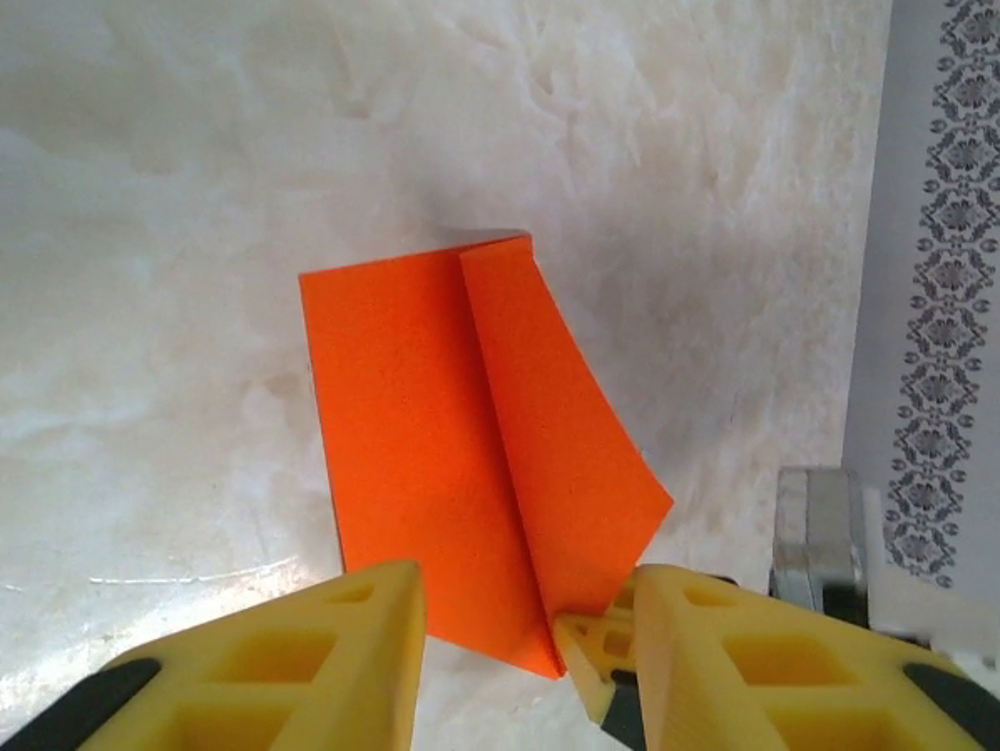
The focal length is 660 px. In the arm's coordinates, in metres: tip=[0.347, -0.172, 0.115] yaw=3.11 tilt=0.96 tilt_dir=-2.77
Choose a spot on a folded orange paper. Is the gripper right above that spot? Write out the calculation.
Folded orange paper: pixel (467, 449)
Where the gripper would land: (190, 464)
Error right in the image ~ 0.094 m
Error up in the image ~ -0.016 m, after correcting for the viewing angle (in raw pixels, the point is above the landing spot)
Image right, in the arm's axes = (cos(yaw), sin(yaw)) = (cos(3.11), sin(3.11)) = (-1.000, 0.032)
Image up, in the arm's axes = (-sin(yaw), cos(yaw)) = (-0.032, -1.000)
Move = error right * image right + error up * image up = 0.094 * (-1.000, 0.032) + (-0.016) * (-0.032, -1.000) = (-0.093, 0.019) m
Goal = tip + move = (0.347, -0.172) + (-0.093, 0.019) = (0.254, -0.153) m
Distance to move = sqrt((-0.093)**2 + 0.019**2) = 0.095 m
Lined up (within 0.02 m)? 0.095 >= 0.02, so no
